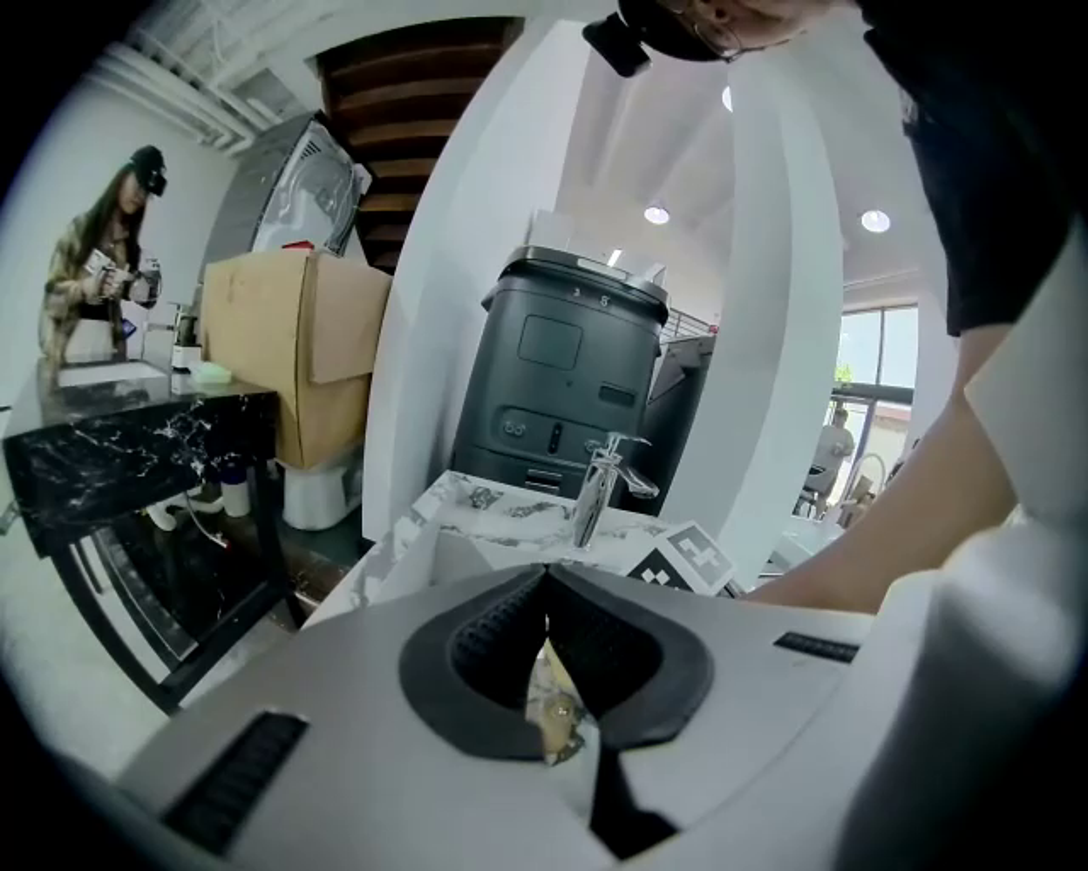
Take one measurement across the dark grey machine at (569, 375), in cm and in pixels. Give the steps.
Real span ≈ 50.4 cm
Opposite edges: (478, 354), (646, 394)
Span in pixels = √((646 - 478)² + (394 - 354)²) = 173 px
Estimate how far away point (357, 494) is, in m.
0.968
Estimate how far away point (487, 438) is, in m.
0.712
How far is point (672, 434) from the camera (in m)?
0.923
